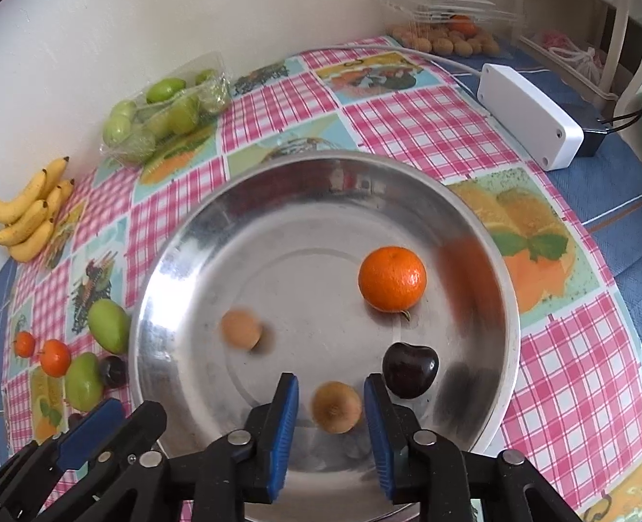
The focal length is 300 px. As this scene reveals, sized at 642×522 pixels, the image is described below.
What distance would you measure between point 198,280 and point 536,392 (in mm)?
238

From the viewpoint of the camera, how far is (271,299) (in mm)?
193

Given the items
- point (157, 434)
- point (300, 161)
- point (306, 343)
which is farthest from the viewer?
point (300, 161)

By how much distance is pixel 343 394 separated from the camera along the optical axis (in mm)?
135

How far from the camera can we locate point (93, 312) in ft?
0.621

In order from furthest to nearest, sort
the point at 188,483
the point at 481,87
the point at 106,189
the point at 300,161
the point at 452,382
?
the point at 106,189 → the point at 481,87 → the point at 300,161 → the point at 452,382 → the point at 188,483

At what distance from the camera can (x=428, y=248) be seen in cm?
17.6

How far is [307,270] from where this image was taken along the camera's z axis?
0.196 metres

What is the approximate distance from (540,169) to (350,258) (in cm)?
18.5

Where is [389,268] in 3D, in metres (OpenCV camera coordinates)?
(0.035, 0.004, 0.149)

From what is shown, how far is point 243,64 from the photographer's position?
14.32 inches

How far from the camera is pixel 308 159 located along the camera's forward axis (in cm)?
19.9

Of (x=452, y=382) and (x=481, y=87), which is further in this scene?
(x=481, y=87)

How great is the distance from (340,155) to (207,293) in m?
0.135

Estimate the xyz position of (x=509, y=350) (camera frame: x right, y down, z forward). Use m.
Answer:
(0.088, 0.039, 0.114)

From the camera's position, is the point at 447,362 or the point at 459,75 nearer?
the point at 447,362

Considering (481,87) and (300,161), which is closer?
(300,161)

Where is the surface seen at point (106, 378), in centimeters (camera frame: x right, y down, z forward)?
(-17.3, 8.5, 17.8)

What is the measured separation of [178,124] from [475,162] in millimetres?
318

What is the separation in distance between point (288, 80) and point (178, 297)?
0.300m

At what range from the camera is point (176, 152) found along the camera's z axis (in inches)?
12.19

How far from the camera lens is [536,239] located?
0.168 m

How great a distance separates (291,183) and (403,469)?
0.619 ft
